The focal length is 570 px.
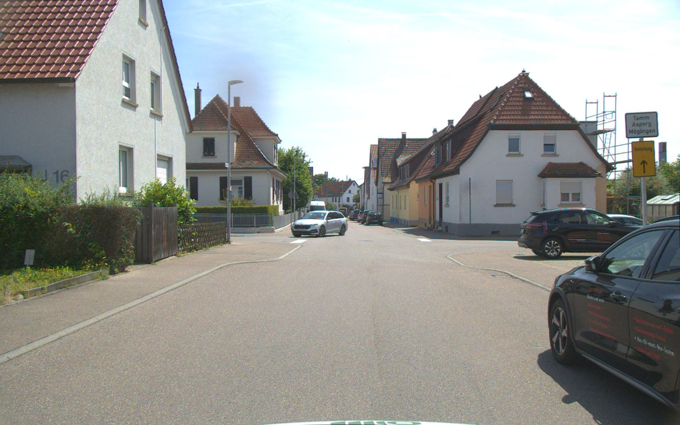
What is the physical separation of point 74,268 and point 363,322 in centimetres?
723

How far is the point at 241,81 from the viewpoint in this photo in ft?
75.4

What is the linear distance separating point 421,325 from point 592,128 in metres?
34.7

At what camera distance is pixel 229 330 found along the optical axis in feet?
24.0

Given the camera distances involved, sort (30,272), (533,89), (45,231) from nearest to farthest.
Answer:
(30,272), (45,231), (533,89)

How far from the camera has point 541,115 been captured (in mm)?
33757

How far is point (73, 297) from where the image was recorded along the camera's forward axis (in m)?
9.45

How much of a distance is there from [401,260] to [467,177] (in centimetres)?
1665

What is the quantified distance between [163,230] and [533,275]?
973 centimetres

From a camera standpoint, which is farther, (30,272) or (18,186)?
(18,186)

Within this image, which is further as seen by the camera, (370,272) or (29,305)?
(370,272)

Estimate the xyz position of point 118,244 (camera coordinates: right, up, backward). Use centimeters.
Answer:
(-484, -72, -1220)

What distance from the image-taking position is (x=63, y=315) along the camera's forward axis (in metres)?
8.08

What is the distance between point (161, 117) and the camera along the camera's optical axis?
20.5 meters

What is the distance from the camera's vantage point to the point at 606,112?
35.5 metres

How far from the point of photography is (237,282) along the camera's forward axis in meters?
12.1

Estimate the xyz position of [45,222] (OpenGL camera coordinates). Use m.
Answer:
(-6.26, -0.27, -11.93)

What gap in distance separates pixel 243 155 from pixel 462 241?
20583 millimetres

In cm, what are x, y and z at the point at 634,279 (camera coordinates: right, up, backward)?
(233, -54, -461)

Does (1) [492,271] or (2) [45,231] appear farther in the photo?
(1) [492,271]

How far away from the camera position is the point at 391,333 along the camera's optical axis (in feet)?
23.5

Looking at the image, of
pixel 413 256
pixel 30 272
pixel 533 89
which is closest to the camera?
pixel 30 272

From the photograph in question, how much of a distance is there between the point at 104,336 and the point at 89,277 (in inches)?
185
